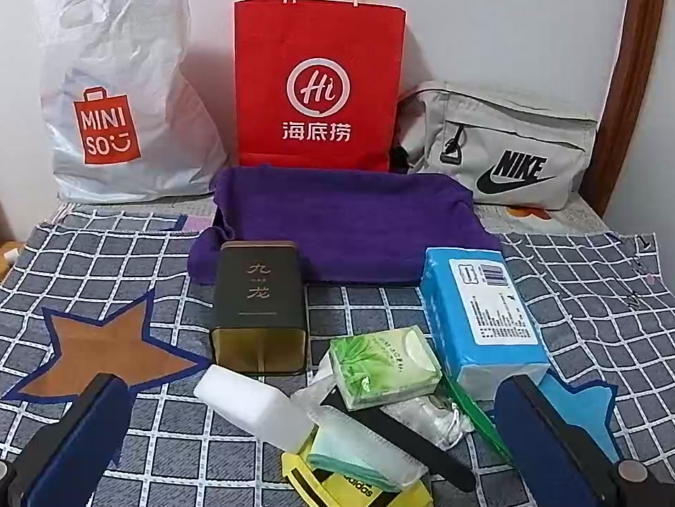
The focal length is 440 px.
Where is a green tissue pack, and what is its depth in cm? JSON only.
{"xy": [382, 367], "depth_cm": 30.3}
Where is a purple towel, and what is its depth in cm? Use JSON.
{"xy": [358, 226], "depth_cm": 57.0}
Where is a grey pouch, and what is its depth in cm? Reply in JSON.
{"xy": [515, 149], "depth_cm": 60.3}
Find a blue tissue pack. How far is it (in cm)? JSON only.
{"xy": [484, 332], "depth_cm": 35.4}
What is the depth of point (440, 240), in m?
0.549
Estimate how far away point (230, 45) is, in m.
0.621
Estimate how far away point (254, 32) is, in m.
0.515
